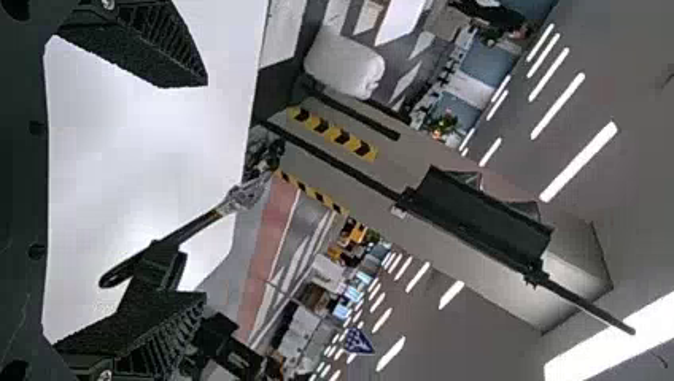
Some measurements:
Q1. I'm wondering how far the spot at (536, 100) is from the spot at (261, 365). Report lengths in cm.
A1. Around 788 centimetres.

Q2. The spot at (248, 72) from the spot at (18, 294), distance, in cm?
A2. Around 57 centimetres.

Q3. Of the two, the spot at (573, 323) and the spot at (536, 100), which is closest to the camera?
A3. The spot at (573, 323).

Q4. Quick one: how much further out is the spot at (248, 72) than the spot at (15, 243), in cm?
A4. Around 51 centimetres.

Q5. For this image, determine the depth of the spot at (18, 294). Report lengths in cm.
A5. Around 10 centimetres.

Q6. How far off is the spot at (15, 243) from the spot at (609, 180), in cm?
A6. Around 397 centimetres.

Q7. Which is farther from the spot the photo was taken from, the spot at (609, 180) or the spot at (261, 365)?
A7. The spot at (609, 180).

